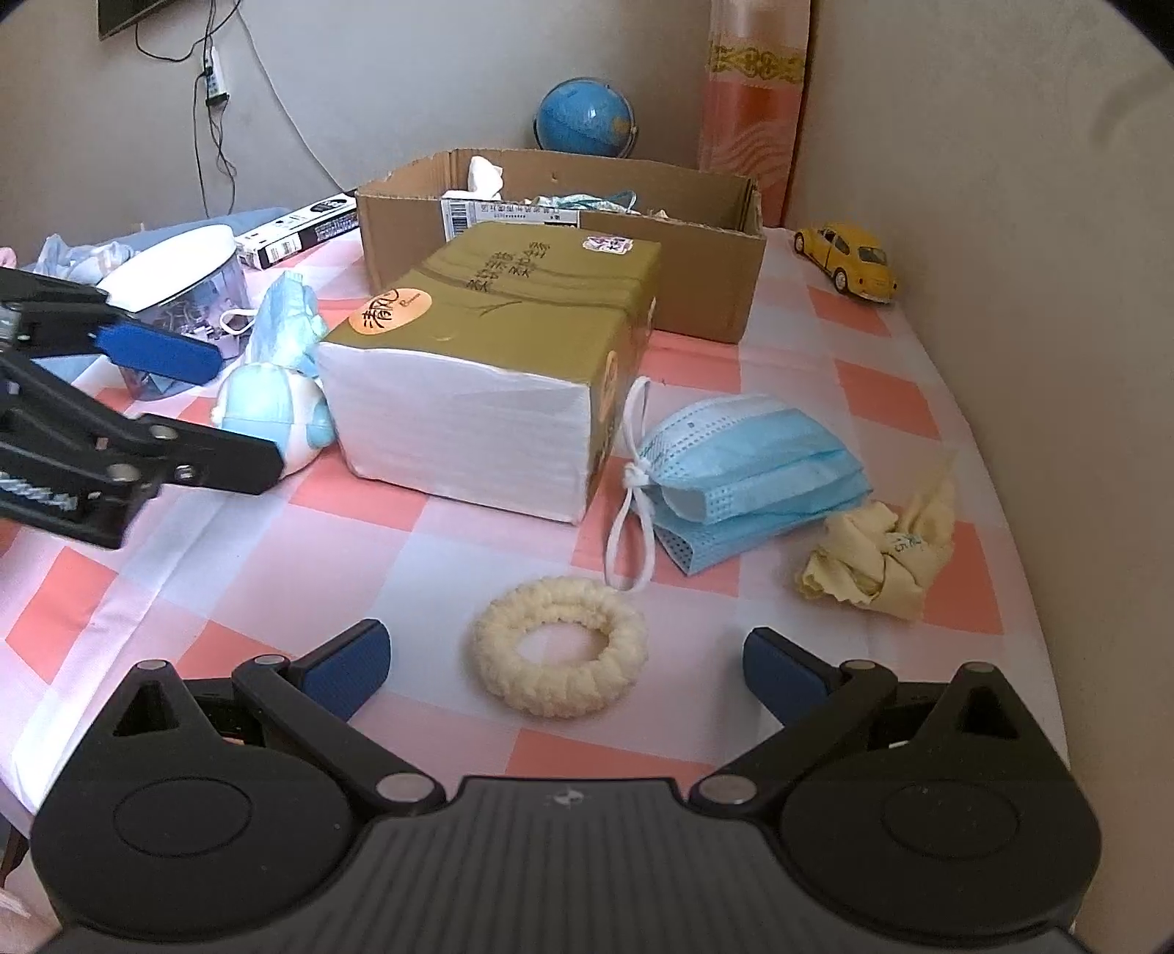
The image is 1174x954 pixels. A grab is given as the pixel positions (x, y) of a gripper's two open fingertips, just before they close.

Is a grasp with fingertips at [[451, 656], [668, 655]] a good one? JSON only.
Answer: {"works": true}

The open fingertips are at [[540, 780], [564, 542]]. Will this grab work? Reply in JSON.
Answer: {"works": false, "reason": "blocked"}

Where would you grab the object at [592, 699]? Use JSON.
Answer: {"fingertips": [[440, 645], [679, 649]]}

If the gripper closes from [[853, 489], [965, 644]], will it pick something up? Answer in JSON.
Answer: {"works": true}

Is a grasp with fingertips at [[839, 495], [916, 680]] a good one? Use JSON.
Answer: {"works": false, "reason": "blocked"}

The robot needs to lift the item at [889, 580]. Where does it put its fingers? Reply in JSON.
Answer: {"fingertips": [[763, 608], [960, 568]]}

